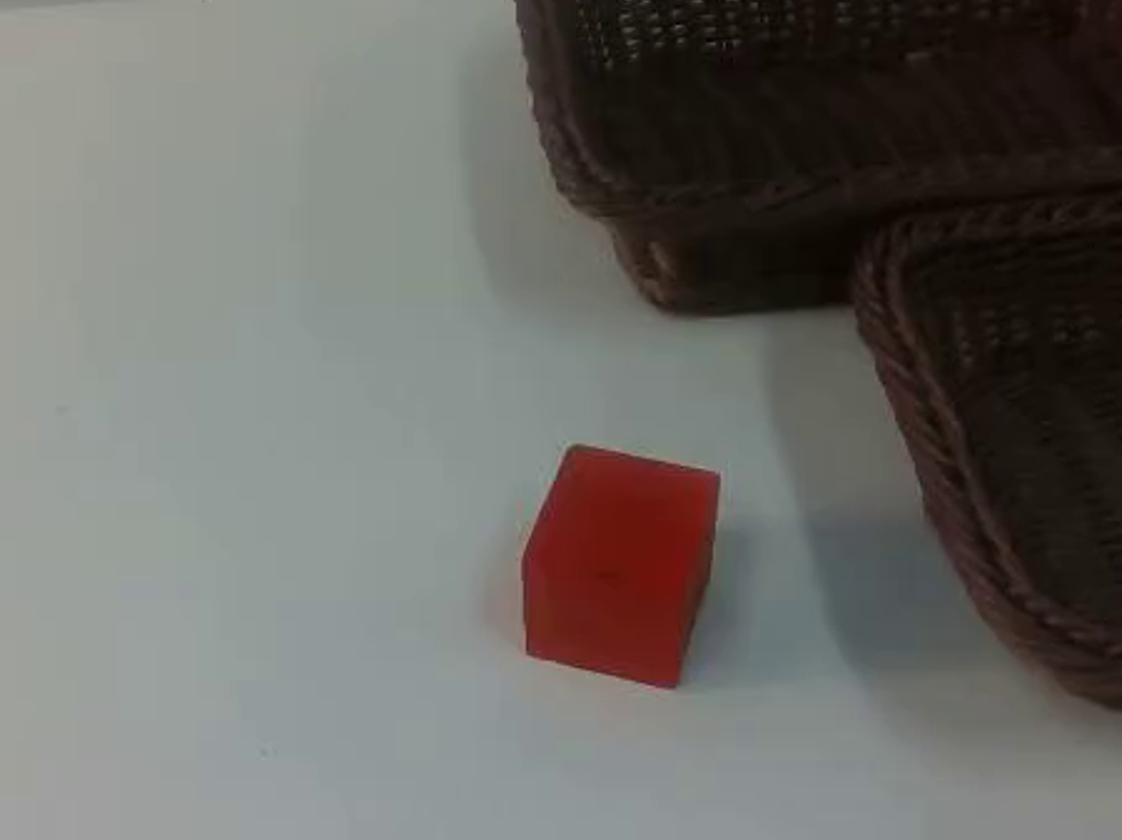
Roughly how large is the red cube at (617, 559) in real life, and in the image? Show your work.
Real size ~ 6.6 cm
Edges: (591, 670), (641, 459)
Size in pixels = sqrt((641 - 591)**2 + (670 - 459)**2) = 217 px
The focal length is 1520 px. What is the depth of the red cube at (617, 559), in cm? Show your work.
Depth = focal length * real size / size in pixels = 1520 * 6.6 / 217 = 46.2 cm
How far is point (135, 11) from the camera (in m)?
0.717
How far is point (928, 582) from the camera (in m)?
0.484
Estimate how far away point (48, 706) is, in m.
0.471
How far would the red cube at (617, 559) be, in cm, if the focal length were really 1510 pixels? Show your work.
Depth = focal length * real size / size in pixels = 1510 * 6.6 / 217 = 45.9 cm
